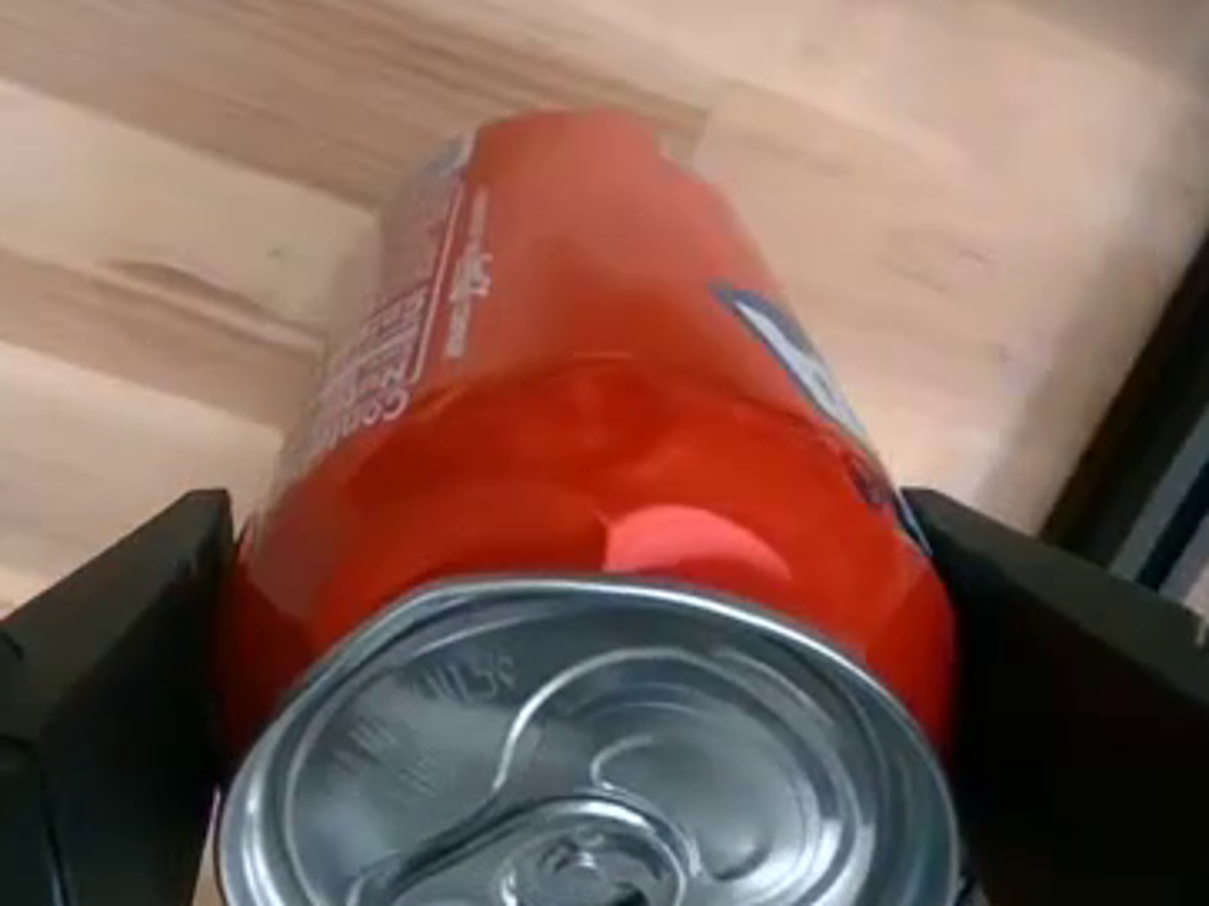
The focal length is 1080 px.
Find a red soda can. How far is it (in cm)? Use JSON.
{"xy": [587, 674], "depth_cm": 7.5}
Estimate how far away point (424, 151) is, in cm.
18.5
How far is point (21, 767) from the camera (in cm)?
6.1
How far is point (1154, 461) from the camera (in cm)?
20.2
